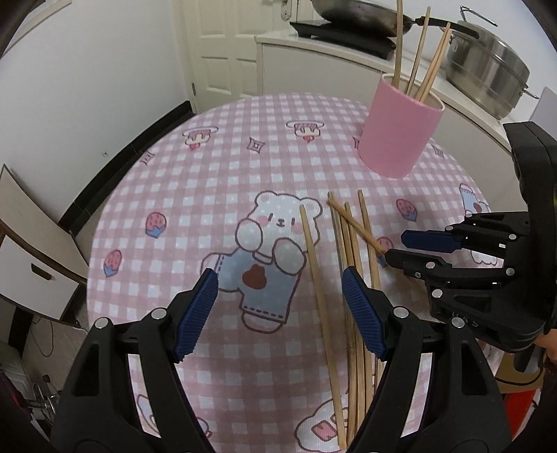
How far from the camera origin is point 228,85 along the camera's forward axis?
119.8 centimetres

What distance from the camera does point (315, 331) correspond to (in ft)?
0.491

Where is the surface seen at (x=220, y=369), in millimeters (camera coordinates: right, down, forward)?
(-46, 119, 130)

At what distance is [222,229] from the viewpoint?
0.196m

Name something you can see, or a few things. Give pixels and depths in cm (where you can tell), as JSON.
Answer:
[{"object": "steel pot", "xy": [487, 70]}, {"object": "dark pan", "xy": [354, 13]}, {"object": "pink cup", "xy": [397, 132], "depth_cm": 19.0}, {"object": "low cabinet", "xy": [31, 272]}, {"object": "white door", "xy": [222, 52], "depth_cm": 99.1}]

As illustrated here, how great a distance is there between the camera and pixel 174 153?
253 millimetres

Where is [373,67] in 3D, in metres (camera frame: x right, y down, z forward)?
(0.203, -0.322, 0.358)

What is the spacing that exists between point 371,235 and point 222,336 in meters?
0.159

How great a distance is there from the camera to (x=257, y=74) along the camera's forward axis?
1.706ft

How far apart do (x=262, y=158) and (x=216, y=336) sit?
19.4 centimetres

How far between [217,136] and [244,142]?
1.66 inches

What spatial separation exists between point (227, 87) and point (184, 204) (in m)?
1.320

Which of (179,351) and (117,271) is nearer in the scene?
(179,351)

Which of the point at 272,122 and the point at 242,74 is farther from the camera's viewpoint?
the point at 242,74

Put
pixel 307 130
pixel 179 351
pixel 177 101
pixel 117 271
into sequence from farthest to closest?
pixel 177 101
pixel 307 130
pixel 117 271
pixel 179 351

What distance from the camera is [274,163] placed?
9.63 inches

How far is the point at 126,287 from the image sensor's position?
158mm

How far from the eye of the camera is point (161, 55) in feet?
3.249
